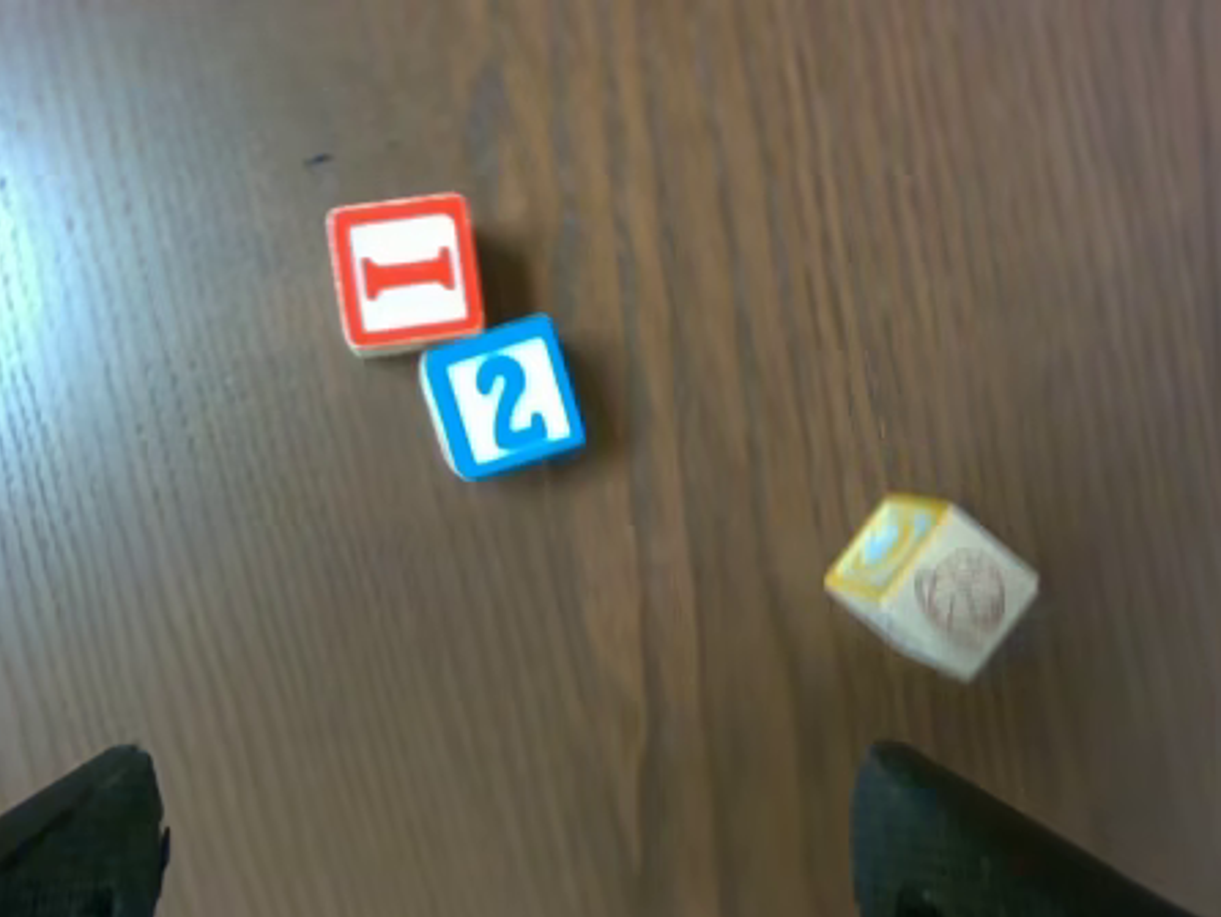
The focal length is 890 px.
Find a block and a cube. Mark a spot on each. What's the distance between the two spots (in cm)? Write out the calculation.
Block: at (932, 584), depth ≈ 20.8 cm
Cube: at (398, 242), depth ≈ 18.9 cm
Difference across the image ≈ 14.4 cm
Depth difference = 20.8 - 18.9 = 1.9 cm
Total distance = sqrt(difference across the image^2 + depth difference^2) = sqrt(14.4^2 + 1.9^2) = 14.5 cm
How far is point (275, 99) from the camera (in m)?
0.214
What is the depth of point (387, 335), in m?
0.190
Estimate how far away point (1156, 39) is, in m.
0.236
